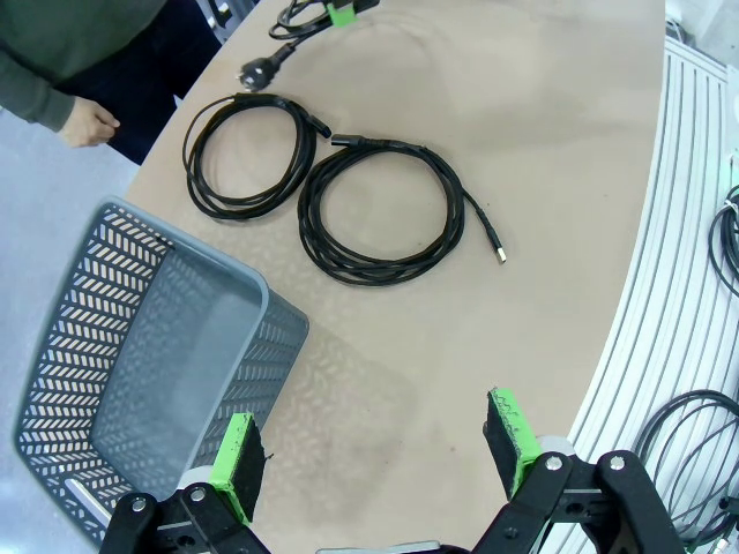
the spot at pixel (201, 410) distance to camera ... 17 in
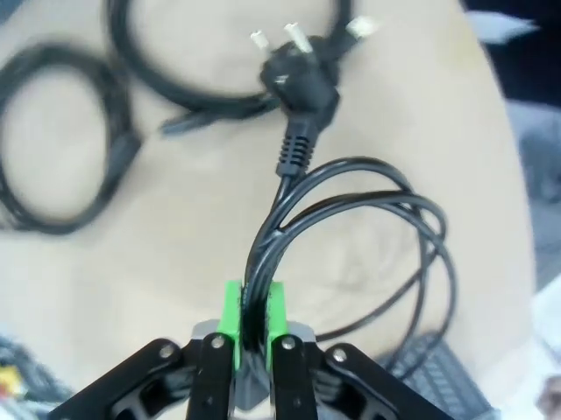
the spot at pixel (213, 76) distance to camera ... 8 in
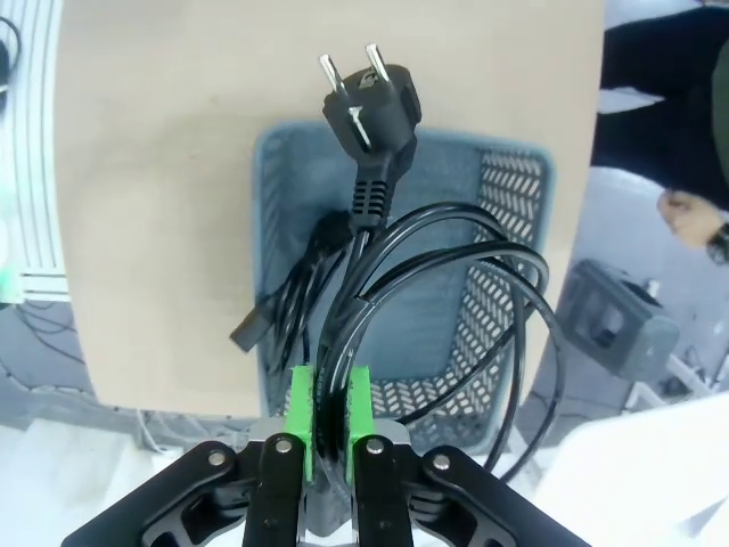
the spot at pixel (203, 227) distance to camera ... 16 in
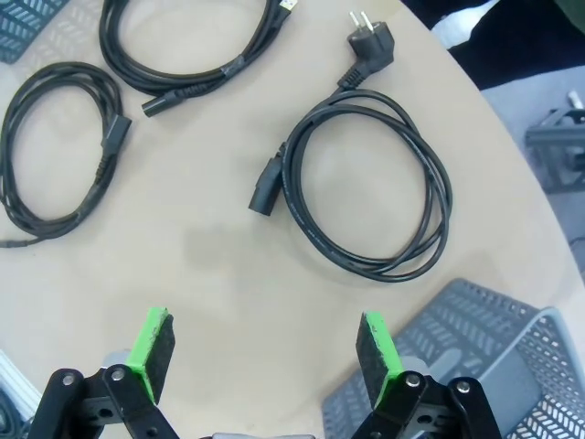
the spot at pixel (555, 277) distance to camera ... 12 in
